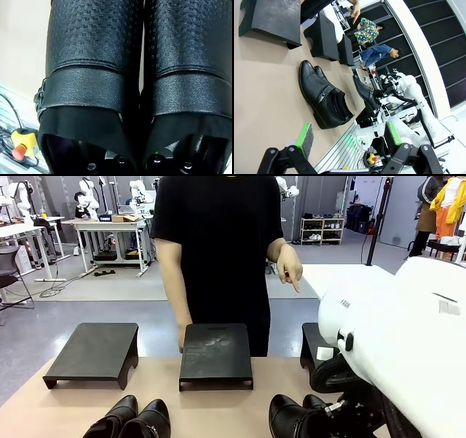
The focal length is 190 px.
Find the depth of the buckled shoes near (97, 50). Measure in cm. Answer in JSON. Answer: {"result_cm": 10.9}
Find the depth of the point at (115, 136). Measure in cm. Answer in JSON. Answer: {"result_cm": 10.0}
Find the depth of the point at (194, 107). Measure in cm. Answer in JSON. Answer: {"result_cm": 9.3}
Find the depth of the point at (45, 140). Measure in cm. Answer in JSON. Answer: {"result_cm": 10.7}
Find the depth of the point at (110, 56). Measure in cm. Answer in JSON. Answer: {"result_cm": 11.0}
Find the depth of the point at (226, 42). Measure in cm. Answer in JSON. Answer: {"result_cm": 10.1}
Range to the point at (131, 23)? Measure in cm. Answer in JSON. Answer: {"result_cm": 11.7}
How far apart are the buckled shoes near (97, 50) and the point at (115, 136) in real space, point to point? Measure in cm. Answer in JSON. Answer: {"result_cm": 4.9}
